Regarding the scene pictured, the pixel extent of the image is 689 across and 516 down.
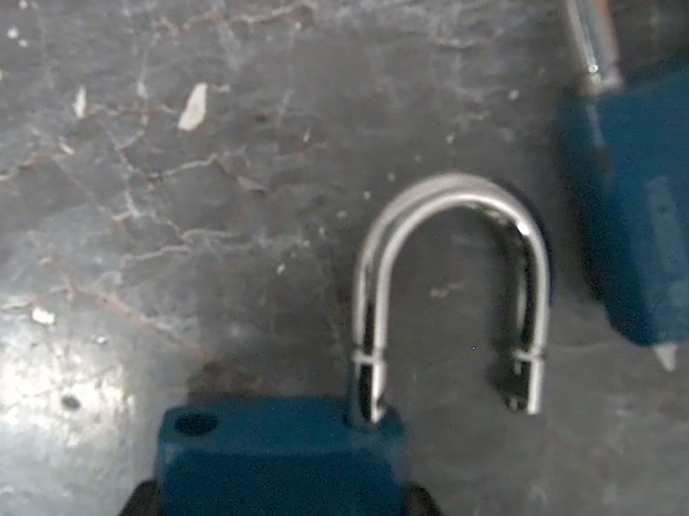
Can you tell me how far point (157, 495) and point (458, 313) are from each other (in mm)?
54

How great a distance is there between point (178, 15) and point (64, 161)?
2.8cm

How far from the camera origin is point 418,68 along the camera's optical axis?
85 millimetres

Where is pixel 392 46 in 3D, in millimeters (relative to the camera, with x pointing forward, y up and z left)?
(84, 30, -7)

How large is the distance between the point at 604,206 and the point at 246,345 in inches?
2.26

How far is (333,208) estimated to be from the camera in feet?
0.29

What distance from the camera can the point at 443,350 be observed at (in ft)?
0.32

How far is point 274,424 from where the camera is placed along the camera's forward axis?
0.09 metres

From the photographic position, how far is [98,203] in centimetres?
8.5

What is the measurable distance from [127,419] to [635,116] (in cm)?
8.8

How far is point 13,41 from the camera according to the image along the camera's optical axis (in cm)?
7.7

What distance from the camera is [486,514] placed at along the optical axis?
0.347 ft

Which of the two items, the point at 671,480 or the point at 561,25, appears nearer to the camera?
the point at 561,25

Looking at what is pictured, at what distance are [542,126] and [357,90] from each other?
29 millimetres

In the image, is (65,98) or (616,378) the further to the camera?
(616,378)

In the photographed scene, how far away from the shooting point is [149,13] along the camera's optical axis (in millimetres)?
78

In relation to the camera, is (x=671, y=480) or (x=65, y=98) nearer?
(x=65, y=98)

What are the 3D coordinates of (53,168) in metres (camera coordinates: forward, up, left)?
(0.082, 0.013, 0.046)

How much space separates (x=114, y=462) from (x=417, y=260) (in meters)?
0.06

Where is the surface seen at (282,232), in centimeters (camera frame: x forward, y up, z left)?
(8.9, 0.4, 1.0)

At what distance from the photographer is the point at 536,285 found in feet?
0.31
